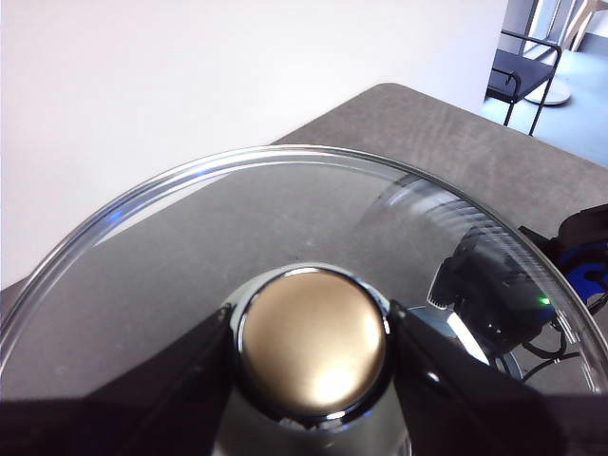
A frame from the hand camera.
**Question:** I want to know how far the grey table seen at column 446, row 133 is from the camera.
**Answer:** 966 mm

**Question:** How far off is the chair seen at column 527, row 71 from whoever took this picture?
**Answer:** 1886 mm

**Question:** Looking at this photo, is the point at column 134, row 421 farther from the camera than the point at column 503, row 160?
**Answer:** nope

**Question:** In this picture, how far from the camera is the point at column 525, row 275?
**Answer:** 210 mm

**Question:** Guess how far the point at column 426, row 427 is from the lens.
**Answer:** 97 mm

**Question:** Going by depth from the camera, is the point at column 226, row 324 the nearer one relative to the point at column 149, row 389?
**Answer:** nope

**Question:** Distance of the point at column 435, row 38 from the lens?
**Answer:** 1234 mm

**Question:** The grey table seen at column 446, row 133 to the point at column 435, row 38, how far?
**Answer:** 427 mm

